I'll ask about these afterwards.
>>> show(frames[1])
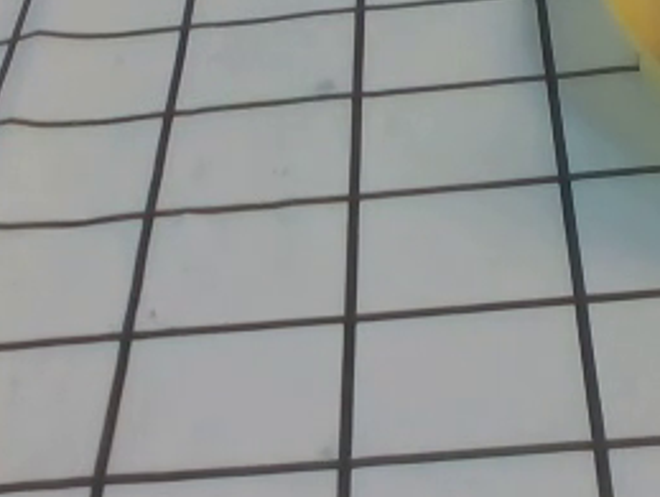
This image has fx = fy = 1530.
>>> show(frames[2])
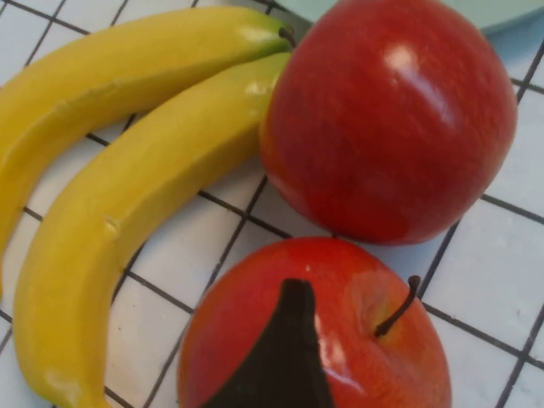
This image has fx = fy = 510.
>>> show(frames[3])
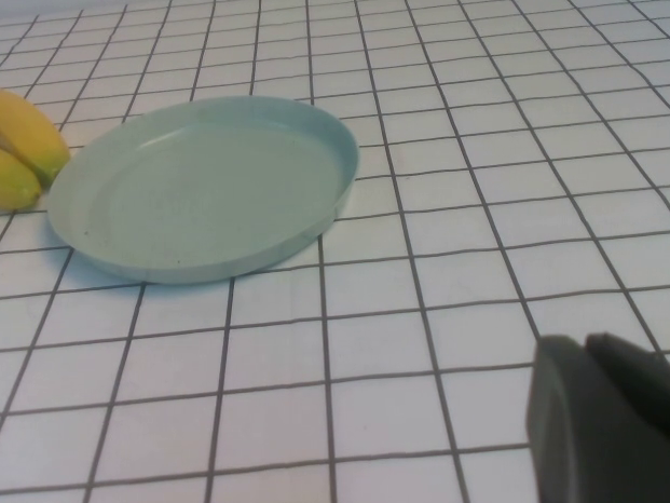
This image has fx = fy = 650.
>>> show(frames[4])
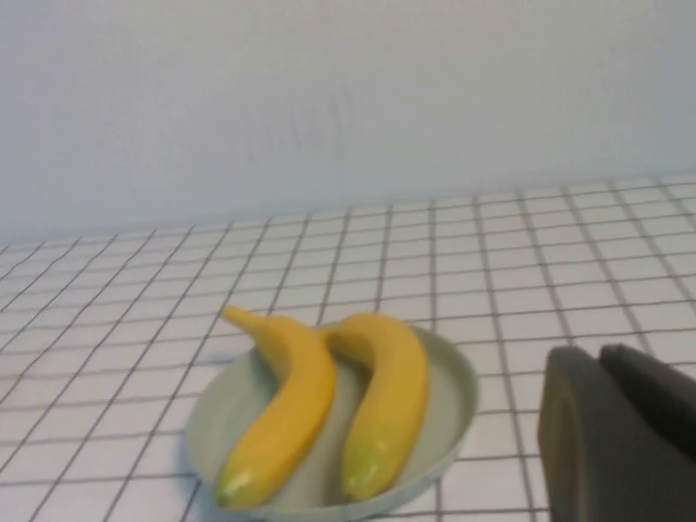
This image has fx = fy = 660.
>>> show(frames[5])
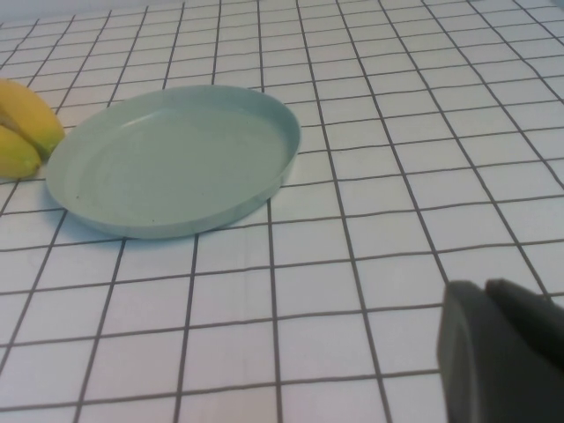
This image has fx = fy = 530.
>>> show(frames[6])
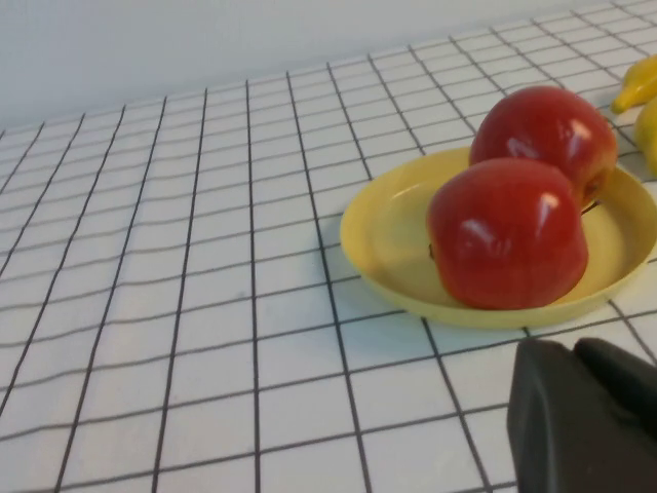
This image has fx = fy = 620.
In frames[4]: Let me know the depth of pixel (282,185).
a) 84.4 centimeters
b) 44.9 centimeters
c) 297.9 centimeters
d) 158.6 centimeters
a
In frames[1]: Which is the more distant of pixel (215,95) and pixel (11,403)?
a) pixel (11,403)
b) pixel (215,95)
b
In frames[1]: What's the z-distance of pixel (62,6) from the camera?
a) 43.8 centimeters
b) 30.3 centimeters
a
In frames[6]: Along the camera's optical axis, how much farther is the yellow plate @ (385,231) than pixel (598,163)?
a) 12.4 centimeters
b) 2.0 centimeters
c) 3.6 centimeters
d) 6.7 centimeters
d
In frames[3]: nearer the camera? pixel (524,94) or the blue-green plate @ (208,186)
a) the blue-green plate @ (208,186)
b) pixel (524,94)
a
